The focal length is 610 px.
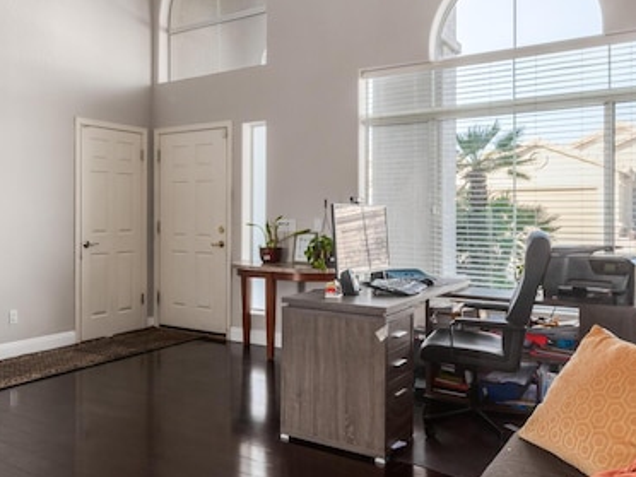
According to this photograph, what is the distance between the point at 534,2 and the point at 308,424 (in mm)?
3277

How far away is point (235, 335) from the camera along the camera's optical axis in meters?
5.63

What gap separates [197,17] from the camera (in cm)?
595

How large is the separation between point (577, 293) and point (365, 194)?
1.88m

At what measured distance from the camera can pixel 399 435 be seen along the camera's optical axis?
3137 millimetres

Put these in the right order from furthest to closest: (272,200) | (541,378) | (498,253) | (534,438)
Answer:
(272,200), (498,253), (541,378), (534,438)

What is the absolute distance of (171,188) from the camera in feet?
19.8

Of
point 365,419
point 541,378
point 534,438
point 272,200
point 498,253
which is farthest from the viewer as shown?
point 272,200

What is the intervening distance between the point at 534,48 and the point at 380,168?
4.62 feet

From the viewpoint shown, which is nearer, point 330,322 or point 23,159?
point 330,322

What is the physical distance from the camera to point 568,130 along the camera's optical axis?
4.22 metres

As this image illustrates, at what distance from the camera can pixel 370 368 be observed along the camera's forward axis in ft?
9.82

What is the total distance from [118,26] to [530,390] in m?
4.77

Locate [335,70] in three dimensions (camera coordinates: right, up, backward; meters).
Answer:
(0.14, 1.39, -5.01)

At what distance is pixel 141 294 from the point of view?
6.04m

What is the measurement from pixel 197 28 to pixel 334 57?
174cm

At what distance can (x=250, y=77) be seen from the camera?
5.43 m

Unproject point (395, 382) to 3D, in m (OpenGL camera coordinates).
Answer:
(0.38, -0.72, -3.09)

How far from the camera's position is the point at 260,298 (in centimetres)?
569

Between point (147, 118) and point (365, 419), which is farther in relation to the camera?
point (147, 118)

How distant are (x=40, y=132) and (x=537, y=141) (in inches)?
157

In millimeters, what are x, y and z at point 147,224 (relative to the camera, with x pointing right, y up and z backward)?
(-1753, 142, -6106)

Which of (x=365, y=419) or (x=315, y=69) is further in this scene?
(x=315, y=69)
